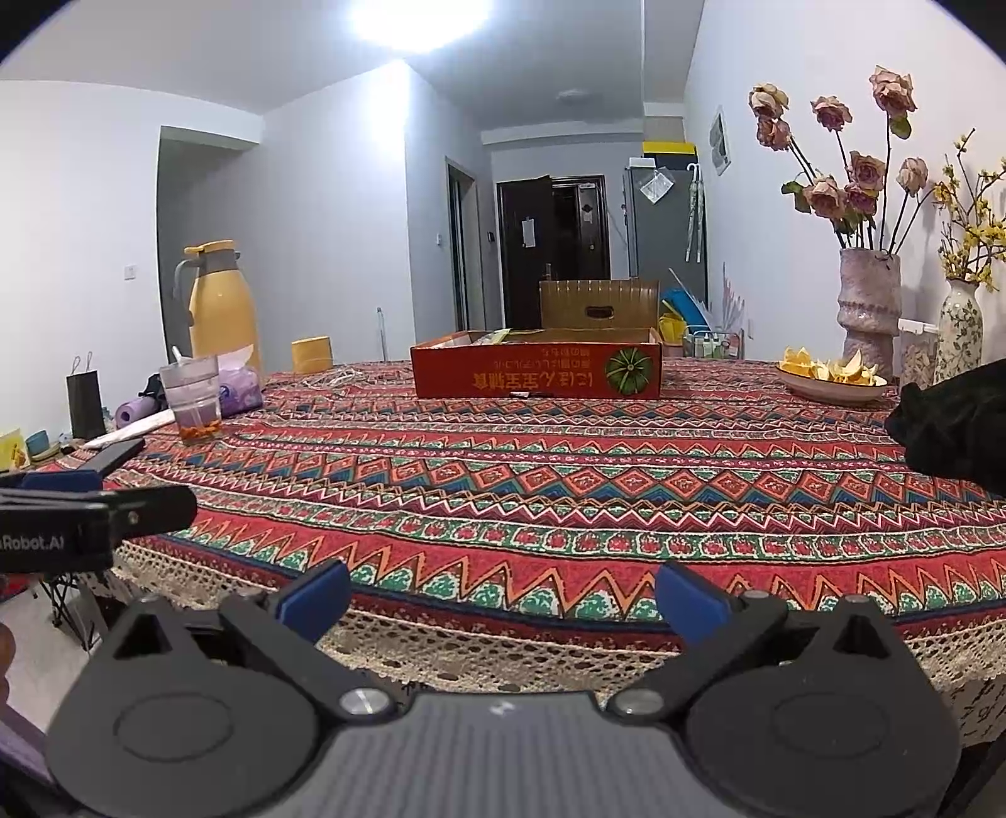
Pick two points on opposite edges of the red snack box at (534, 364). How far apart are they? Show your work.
Physical size ≈ 32.0 cm
Edge pixels: (412, 364), (661, 364)
Size in pixels = 661 - 412 = 249 px
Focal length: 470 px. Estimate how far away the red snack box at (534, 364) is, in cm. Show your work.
Depth = focal length · physical size / size in pixels = 470 · 32.0 / 249 = 60.4 cm
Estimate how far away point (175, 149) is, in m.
2.841
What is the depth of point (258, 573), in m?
0.238
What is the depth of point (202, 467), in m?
0.416
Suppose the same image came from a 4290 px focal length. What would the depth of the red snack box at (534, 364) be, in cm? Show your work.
Depth = focal length · physical size / size in pixels = 4290 · 32.0 / 249 = 551.3 cm
